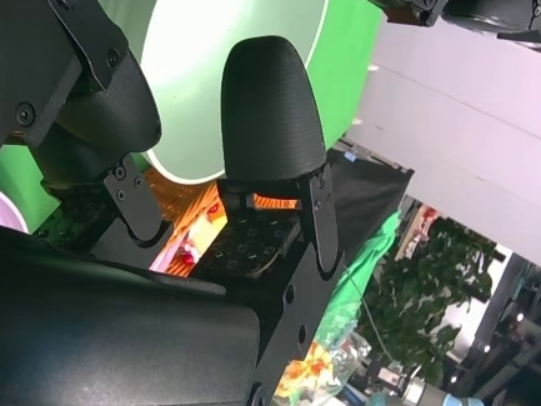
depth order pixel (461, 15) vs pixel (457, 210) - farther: pixel (457, 210)
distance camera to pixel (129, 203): 0.1 m
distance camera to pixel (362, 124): 2.8 m
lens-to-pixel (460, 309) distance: 4.0 m
